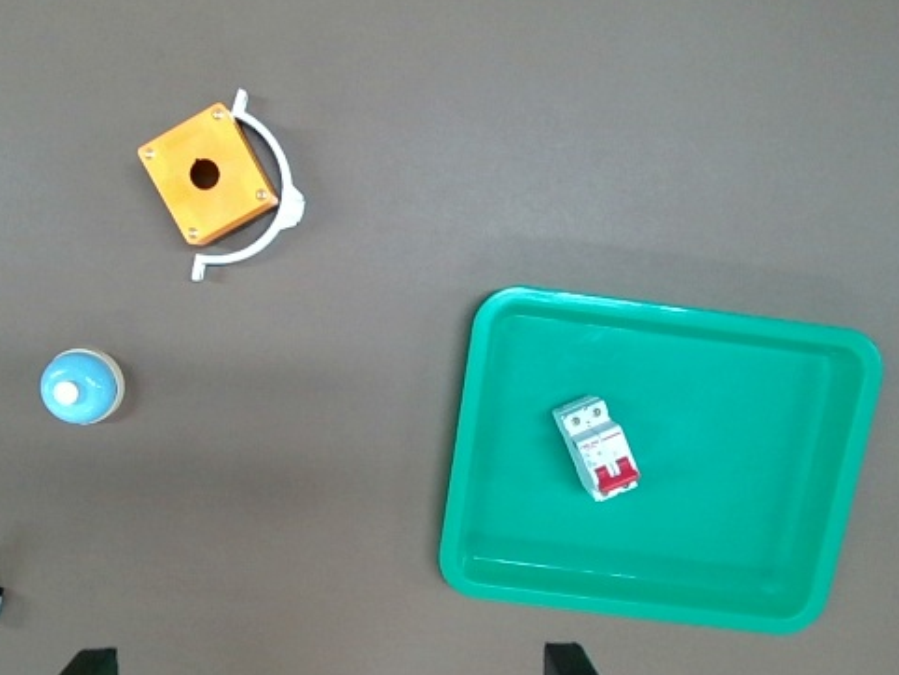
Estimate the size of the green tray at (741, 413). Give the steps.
Real size ≈ 32.8 cm
Edges: (458, 437), (855, 487)
Size in pixels = √((855 − 458)² + (487 − 437)²) = 400 px
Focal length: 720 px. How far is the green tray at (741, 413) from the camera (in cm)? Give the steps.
Distance from the camera = focal length × real size ÷ size in pixels = 720 × 32.8 ÷ 400 = 59.0 cm
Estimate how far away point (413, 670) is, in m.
0.65
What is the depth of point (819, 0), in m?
0.55
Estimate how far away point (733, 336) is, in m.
0.58
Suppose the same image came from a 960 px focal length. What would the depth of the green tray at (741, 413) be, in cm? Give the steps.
Distance from the camera = focal length × real size ÷ size in pixels = 960 × 32.8 ÷ 400 = 78.7 cm
